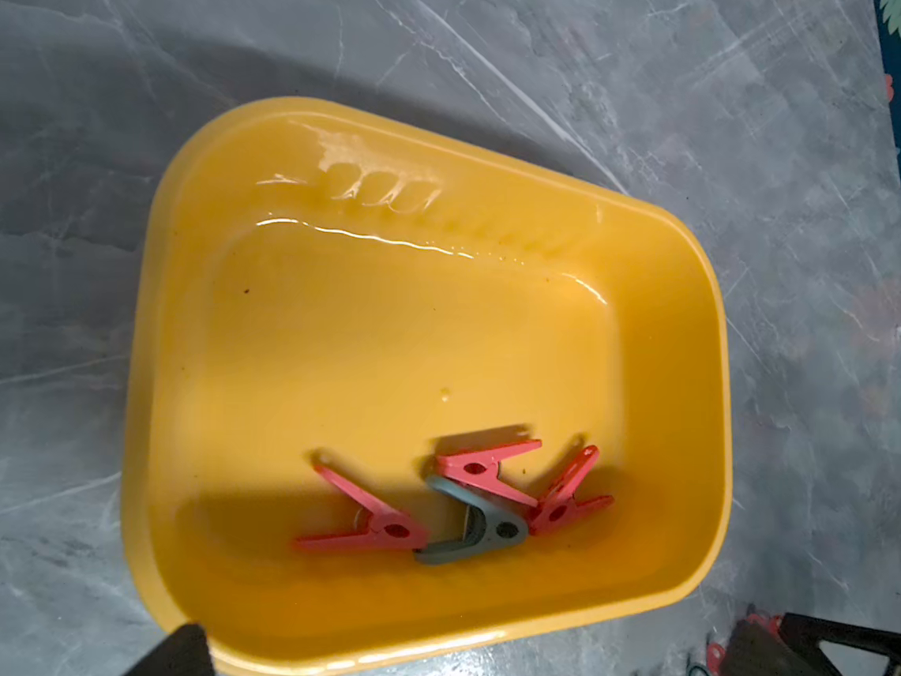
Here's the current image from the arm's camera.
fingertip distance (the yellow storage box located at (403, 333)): 16 centimeters
